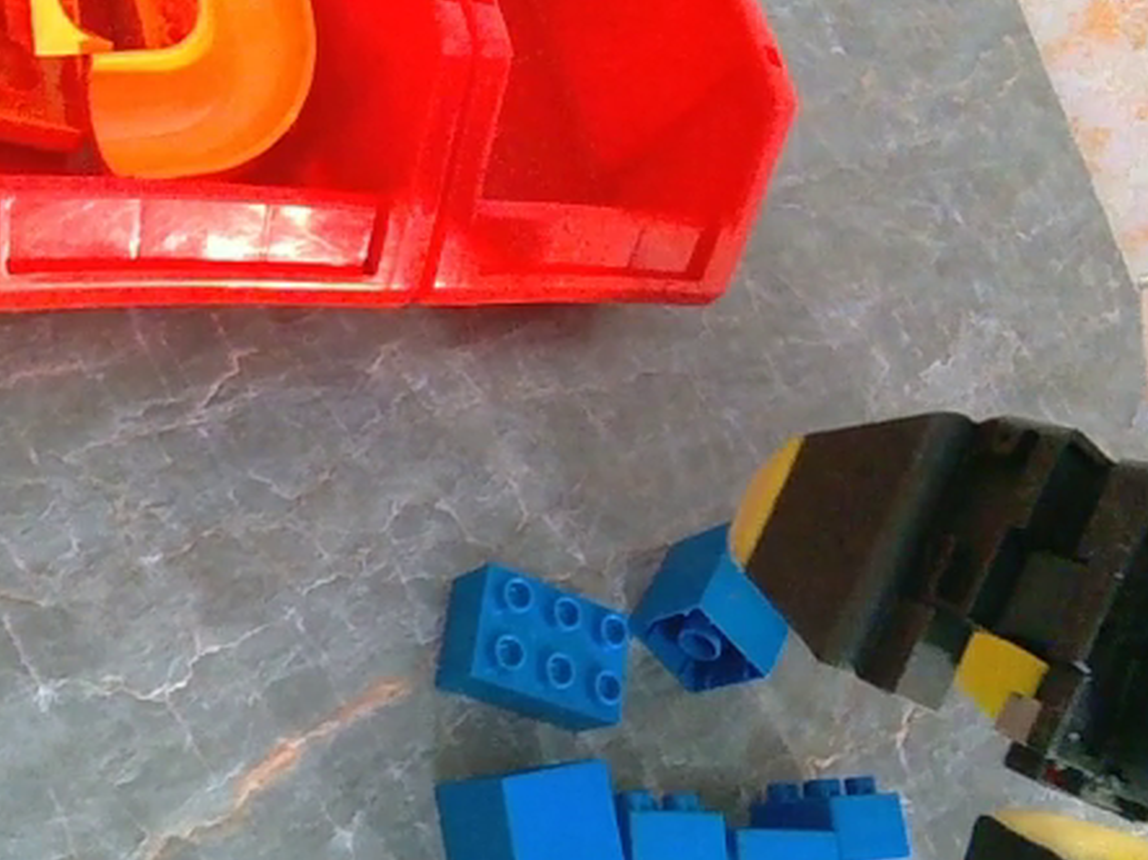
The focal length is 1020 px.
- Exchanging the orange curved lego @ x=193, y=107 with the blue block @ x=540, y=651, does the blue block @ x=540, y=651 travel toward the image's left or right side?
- Left.
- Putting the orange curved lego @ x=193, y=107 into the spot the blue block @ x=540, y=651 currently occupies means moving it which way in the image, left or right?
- Right.
